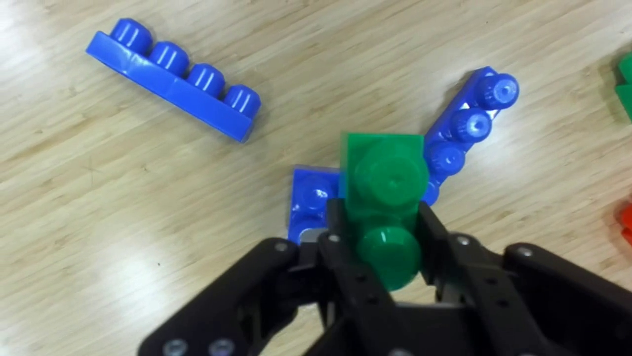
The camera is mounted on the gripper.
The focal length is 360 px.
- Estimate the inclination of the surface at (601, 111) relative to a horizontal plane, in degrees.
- 0 deg
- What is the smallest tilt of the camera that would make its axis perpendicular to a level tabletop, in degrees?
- 8 deg
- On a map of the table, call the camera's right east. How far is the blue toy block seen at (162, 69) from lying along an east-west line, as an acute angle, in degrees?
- 30 deg
